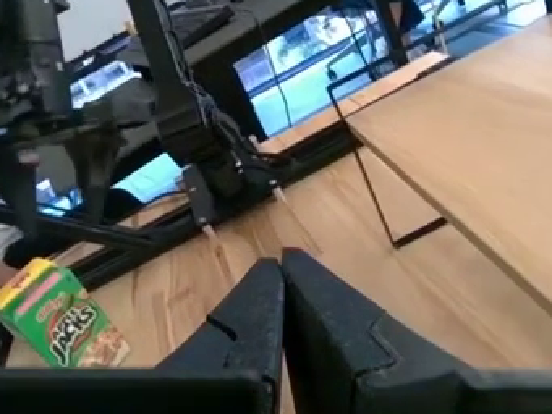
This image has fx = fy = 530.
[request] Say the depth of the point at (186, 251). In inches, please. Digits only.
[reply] 27.7
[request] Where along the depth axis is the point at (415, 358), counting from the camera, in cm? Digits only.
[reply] 6.5
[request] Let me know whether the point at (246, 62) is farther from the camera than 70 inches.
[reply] No.
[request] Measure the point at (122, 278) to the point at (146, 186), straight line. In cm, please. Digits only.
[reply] 26.7
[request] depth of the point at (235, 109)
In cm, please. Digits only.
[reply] 108.8
